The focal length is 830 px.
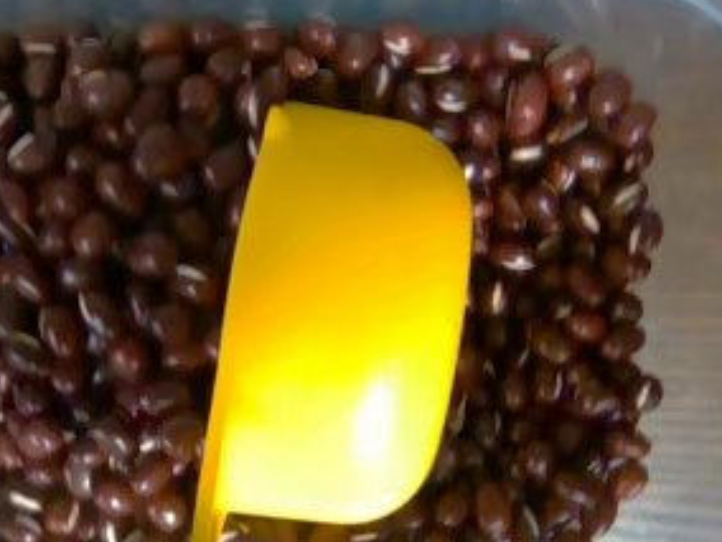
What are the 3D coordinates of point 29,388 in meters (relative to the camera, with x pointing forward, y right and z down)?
(0.123, -0.052, 0.018)

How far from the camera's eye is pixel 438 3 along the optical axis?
0.165 metres

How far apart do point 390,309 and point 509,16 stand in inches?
3.27

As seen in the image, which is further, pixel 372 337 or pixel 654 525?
pixel 654 525

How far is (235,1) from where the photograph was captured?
15.9cm

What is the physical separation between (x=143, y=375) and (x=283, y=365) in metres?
0.030

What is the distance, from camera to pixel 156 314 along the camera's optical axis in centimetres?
12.2

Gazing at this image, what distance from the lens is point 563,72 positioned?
0.138 metres

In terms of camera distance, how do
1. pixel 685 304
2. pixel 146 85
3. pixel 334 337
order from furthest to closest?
pixel 685 304 → pixel 146 85 → pixel 334 337

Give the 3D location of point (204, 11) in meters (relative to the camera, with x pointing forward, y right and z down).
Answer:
(0.159, -0.031, -0.051)

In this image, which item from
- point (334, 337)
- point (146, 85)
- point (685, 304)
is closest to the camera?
point (334, 337)

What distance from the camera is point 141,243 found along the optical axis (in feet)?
0.402

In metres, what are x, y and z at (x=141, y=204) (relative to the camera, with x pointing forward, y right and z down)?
(0.124, -0.034, -0.010)

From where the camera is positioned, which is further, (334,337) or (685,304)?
(685,304)

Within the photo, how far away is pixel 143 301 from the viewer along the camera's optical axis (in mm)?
123

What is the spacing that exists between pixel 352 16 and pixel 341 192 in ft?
0.214

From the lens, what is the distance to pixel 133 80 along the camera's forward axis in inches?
4.98

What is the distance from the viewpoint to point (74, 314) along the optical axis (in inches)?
4.87

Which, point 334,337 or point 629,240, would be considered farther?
point 629,240

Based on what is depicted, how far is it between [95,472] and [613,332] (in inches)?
3.42

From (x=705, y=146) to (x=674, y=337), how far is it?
0.128 ft

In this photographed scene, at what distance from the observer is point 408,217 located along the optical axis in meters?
0.112

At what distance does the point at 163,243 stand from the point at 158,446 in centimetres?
3.1
